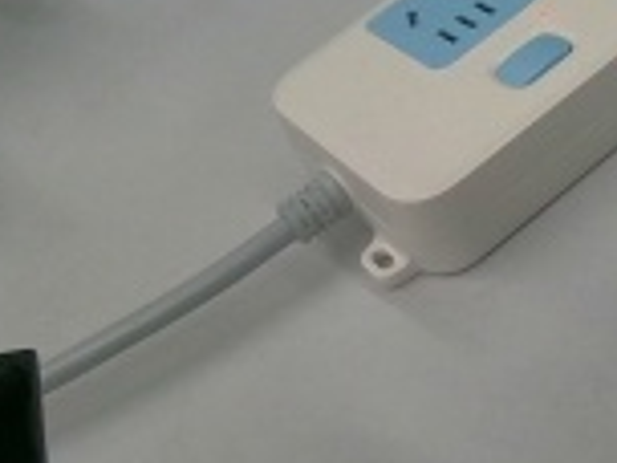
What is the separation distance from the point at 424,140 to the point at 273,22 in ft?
0.422

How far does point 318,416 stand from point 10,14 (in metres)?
0.271

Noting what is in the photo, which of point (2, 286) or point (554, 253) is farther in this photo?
point (2, 286)

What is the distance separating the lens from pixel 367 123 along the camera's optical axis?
0.217 metres

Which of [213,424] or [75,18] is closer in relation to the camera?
[213,424]

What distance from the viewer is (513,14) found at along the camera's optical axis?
0.732ft

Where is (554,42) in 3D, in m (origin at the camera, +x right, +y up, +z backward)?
(0.059, 0.045, -0.211)

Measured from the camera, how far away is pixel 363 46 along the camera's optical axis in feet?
0.778

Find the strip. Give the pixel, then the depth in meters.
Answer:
[594,10], 0.213 meters

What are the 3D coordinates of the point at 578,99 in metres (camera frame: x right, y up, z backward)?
(0.062, 0.030, -0.202)

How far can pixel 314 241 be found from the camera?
0.786 feet

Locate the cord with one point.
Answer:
(188, 302)

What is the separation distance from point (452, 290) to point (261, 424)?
0.183 feet

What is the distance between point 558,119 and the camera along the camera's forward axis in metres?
0.201

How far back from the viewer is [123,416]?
0.225m

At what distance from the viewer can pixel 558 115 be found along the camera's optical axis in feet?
0.657

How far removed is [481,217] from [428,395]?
0.043 meters

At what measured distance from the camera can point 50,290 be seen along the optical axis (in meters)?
0.268

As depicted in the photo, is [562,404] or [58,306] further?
[58,306]
